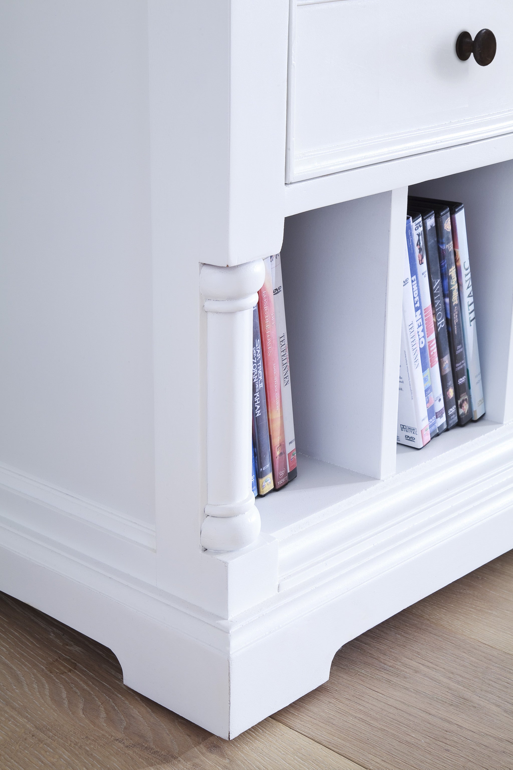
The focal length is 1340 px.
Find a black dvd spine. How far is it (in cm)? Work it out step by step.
Location: (439, 317)
Edge pixels: (427, 212), (451, 426)
Size in pixels = sqrt((451 - 427)^2 + (426 - 212)^2) = 215 px
Physical size: about 19.2 cm
Depth = focal length * physical size / size in pixels = 1340 * 19.2 / 215 = 119.7 cm
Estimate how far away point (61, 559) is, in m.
1.08
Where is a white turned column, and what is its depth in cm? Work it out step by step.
Location: (229, 405)
Edge pixels: (229, 548), (231, 269)
Size in pixels = sqrt((231 - 229)^2 + (548 - 269)^2) = 279 px
Physical size: about 19.7 cm
Depth = focal length * physical size / size in pixels = 1340 * 19.7 / 279 = 94.6 cm
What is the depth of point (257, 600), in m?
0.99
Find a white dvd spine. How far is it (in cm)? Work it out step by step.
Location: (283, 363)
Edge pixels: (275, 254), (292, 477)
Size in pixels = sqrt((292 - 275)^2 + (477 - 254)^2) = 224 px
Physical size: about 18.3 cm
Depth = focal length * physical size / size in pixels = 1340 * 18.3 / 224 = 109.5 cm
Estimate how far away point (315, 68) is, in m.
0.93
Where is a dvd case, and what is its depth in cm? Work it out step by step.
Location: (271, 379)
Edge pixels: (264, 261), (281, 487)
Size in pixels = sqrt((281 - 264)^2 + (487 - 261)^2) = 227 px
Physical size: about 18.1 cm
Depth = focal length * physical size / size in pixels = 1340 * 18.1 / 227 = 106.8 cm
